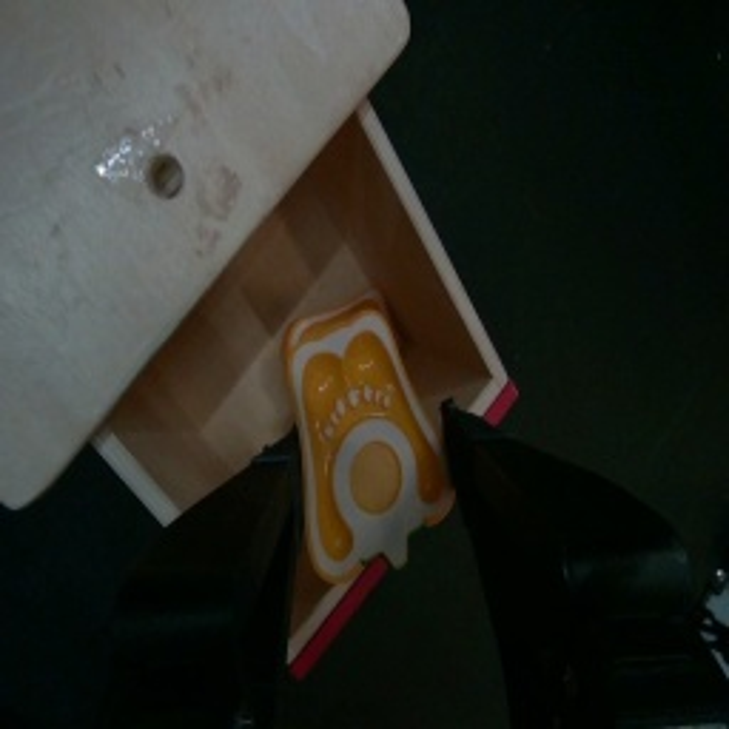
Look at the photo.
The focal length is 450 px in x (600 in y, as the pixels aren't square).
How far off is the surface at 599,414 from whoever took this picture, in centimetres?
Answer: 24.6cm
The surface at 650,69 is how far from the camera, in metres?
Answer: 0.230m
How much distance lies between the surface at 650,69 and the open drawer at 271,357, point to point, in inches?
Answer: 8.8in
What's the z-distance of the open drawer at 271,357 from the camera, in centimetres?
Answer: 19.8cm
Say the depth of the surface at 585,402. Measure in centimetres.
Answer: 24.3cm
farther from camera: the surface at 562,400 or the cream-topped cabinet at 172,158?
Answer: The surface at 562,400
